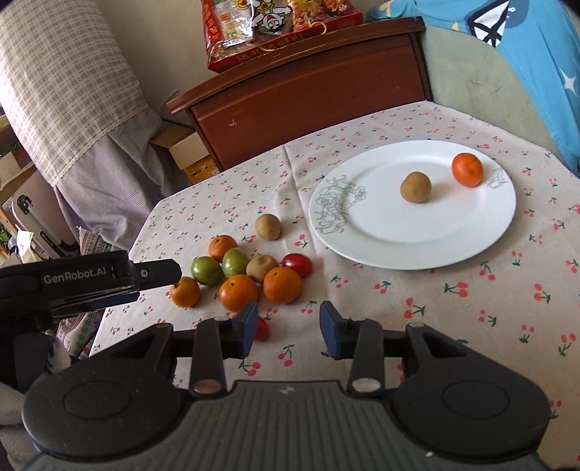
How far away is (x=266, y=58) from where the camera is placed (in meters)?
0.37

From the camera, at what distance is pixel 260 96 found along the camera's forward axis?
0.43 metres

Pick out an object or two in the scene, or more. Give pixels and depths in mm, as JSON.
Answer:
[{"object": "brown round fruit", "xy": [416, 187], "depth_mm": 216}, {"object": "white plate", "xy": [399, 232], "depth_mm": 212}]

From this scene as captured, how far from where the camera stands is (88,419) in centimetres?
3.6

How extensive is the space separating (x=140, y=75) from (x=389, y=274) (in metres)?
0.98

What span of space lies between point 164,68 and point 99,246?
2.023 ft

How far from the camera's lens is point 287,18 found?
0.47 m

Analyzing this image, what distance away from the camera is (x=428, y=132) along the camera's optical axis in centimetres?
32.3

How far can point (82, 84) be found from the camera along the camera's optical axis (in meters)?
0.42

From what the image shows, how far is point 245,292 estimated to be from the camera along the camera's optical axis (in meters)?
0.21

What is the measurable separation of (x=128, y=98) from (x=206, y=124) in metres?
0.32

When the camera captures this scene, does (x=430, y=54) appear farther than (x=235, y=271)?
Yes

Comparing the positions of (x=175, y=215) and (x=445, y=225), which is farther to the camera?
(x=175, y=215)

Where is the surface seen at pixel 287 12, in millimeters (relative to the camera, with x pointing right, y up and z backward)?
(2, 534, -454)

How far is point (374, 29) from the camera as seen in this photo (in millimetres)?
330

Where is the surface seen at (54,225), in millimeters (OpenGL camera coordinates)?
(-712, 56, -603)

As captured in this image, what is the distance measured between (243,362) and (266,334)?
2.7 cm
